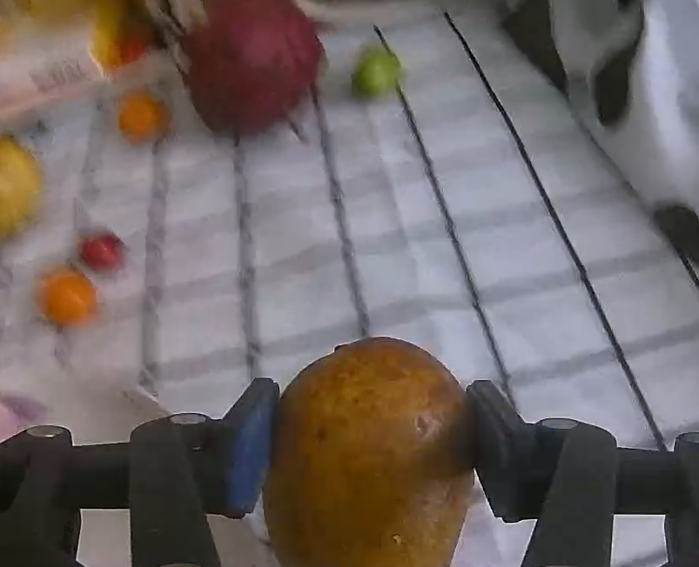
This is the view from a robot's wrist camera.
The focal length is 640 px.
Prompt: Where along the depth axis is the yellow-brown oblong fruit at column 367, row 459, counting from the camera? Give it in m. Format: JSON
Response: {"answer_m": 0.118}

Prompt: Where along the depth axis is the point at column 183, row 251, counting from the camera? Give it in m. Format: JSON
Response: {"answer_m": 0.305}

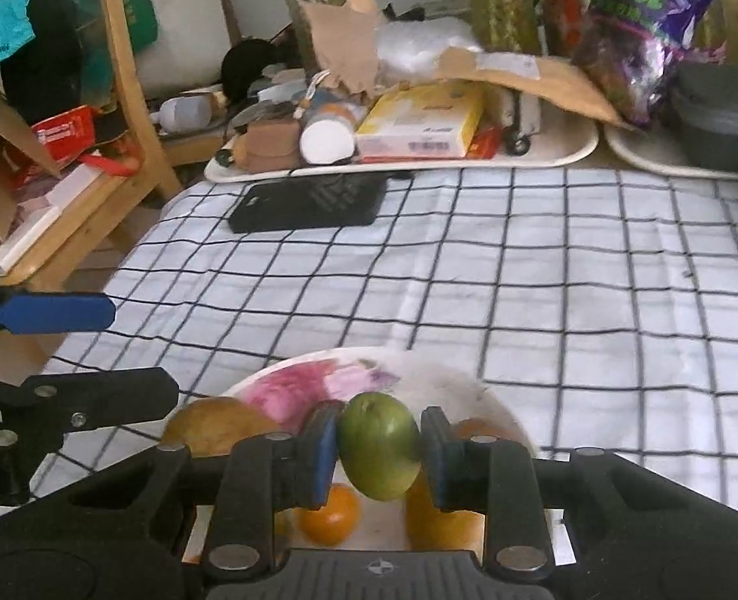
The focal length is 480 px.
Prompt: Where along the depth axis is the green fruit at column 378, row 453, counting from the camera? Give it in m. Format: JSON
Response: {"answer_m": 0.118}

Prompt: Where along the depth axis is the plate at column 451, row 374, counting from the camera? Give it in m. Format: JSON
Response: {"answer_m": 0.242}

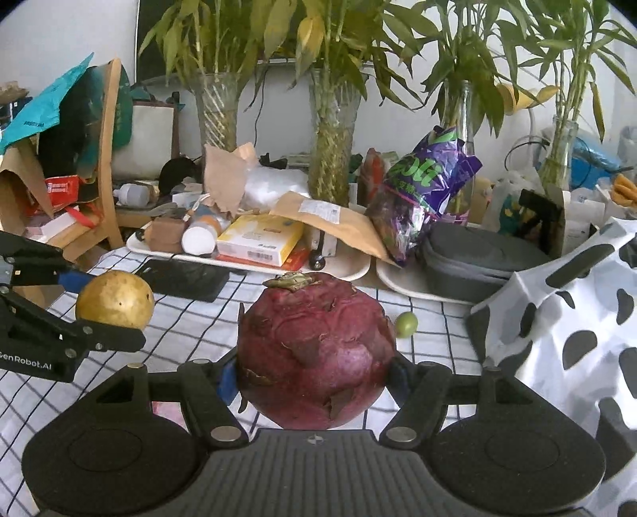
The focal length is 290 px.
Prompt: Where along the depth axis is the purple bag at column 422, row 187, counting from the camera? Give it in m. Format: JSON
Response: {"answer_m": 0.390}

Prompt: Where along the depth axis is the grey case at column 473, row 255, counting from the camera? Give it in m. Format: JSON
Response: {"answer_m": 0.338}

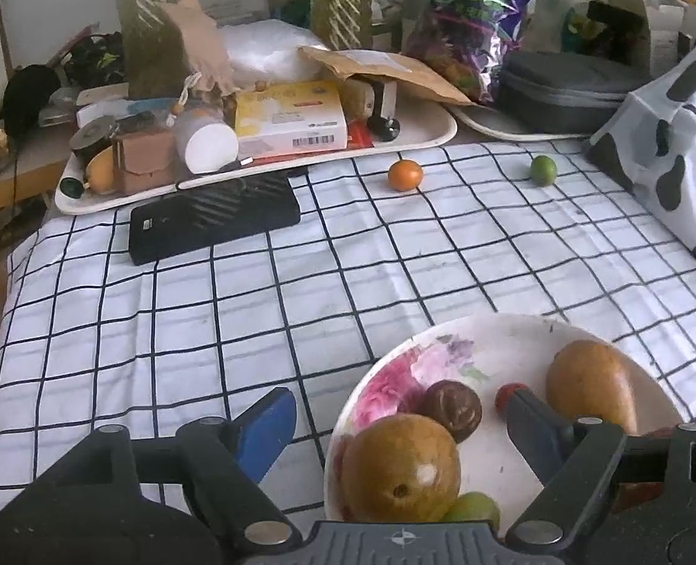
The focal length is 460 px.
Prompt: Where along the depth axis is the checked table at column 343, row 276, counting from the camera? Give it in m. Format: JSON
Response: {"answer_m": 0.327}

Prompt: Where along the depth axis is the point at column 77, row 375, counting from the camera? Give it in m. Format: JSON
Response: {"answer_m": 0.269}

